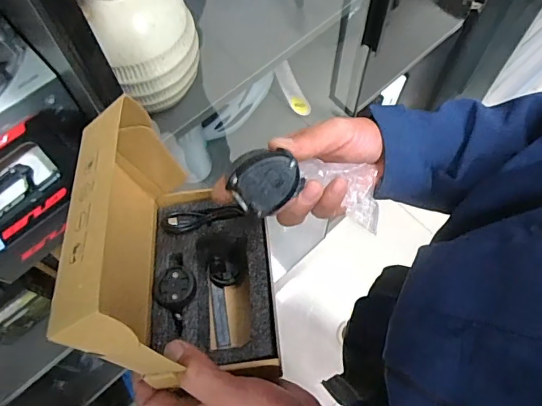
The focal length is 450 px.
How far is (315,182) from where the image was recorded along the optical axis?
1.146ft

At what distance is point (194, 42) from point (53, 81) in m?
0.149

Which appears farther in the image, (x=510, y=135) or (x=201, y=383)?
(x=510, y=135)

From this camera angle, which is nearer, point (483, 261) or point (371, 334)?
point (483, 261)

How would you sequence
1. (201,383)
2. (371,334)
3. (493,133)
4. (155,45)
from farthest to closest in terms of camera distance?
(371,334) → (155,45) → (493,133) → (201,383)

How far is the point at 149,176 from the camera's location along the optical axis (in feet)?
1.275

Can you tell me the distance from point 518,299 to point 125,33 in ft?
1.273

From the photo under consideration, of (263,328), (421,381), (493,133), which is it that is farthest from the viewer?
(493,133)

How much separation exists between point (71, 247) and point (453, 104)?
0.347 meters

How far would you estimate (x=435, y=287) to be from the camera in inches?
11.73

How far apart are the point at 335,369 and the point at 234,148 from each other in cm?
75.5

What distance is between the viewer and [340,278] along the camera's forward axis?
4.940 feet

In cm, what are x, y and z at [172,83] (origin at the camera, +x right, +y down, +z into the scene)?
(-10.2, -12.4, 47.3)

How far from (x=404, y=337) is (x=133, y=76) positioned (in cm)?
34.0

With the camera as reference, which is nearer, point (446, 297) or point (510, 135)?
point (446, 297)

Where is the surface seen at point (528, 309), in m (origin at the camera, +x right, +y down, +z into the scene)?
(0.133, 0.055, 0.232)

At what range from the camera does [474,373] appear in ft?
0.784

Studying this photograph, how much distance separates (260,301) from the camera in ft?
1.195

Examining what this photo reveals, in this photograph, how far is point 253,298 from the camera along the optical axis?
0.367 meters

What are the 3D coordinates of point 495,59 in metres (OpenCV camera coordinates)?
(0.743, -0.475, 1.489)

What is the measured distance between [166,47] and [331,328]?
1173 millimetres

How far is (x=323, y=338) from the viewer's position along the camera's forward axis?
1.418 m

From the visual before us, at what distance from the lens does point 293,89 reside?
0.906m
